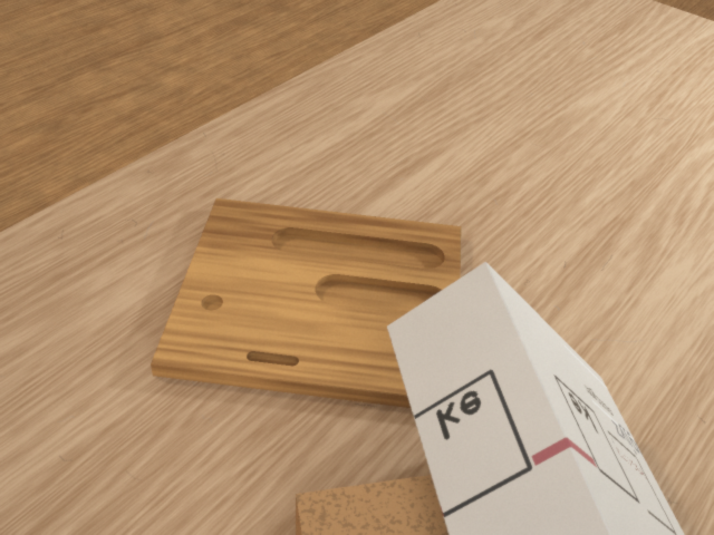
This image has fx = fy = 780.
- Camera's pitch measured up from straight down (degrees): 47°
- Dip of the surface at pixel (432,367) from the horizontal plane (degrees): 41°
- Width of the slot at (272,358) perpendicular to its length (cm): 0.7 cm
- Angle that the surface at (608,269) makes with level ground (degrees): 0°
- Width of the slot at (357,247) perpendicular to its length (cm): 2.2 cm
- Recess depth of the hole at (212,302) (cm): 0.4 cm
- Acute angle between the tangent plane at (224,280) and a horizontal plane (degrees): 0°
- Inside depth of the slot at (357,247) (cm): 0.7 cm
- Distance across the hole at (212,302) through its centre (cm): 1.2 cm
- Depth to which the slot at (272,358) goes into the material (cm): 0.6 cm
